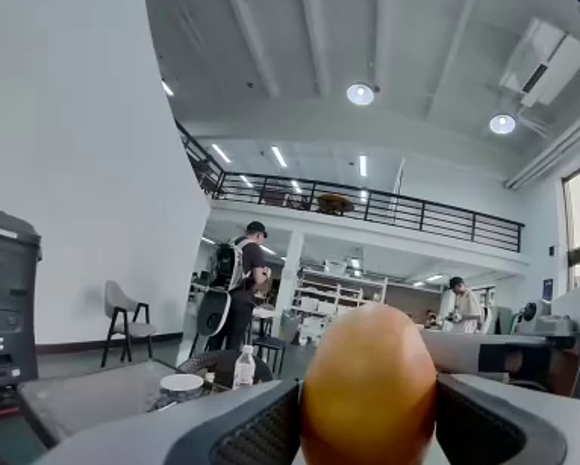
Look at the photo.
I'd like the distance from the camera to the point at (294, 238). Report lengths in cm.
490.2 cm
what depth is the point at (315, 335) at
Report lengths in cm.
451.0 cm
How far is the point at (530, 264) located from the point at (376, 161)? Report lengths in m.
5.000 m
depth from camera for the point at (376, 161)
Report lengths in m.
6.435 m
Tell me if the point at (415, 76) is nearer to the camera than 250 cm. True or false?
False
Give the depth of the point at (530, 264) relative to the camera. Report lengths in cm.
305.1 cm
